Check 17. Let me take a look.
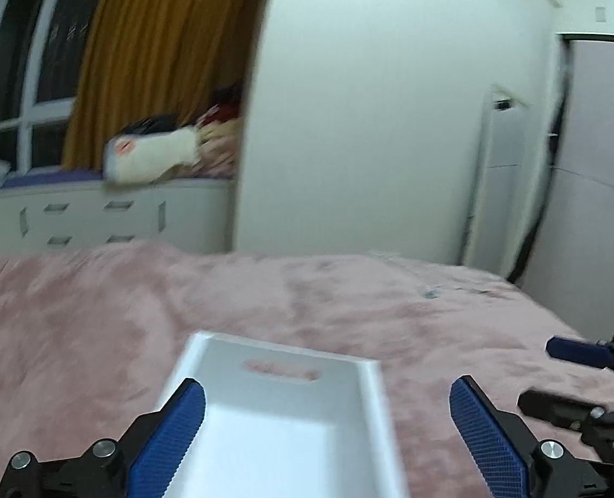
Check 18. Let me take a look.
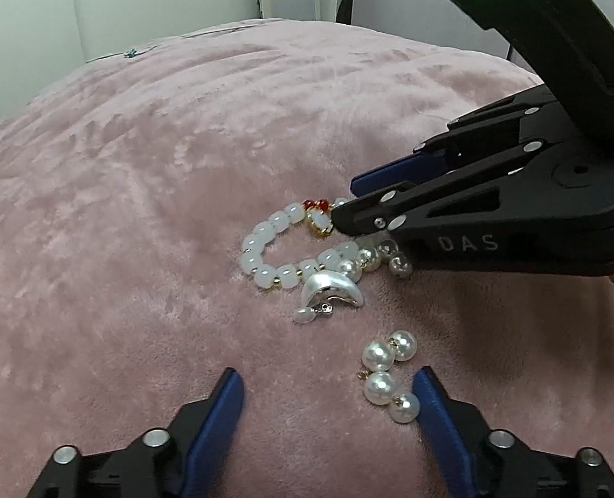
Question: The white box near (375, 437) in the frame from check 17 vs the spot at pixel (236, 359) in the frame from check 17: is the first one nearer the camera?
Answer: yes

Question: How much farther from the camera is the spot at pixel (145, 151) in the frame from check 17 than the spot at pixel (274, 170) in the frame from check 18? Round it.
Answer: 112 centimeters

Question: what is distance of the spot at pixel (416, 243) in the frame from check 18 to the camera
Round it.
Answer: 10 centimeters

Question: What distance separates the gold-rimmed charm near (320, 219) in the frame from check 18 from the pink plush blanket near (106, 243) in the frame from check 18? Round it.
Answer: 11 centimeters

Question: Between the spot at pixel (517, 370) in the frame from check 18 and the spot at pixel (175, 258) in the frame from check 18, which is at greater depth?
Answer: the spot at pixel (175, 258) in the frame from check 18

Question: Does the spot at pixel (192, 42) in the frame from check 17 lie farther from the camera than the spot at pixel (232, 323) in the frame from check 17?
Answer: yes

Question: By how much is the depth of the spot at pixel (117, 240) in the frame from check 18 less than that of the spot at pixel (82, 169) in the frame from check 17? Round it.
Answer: 149 centimeters

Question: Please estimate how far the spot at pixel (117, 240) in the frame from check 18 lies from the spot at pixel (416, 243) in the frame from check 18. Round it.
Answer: 14 centimeters

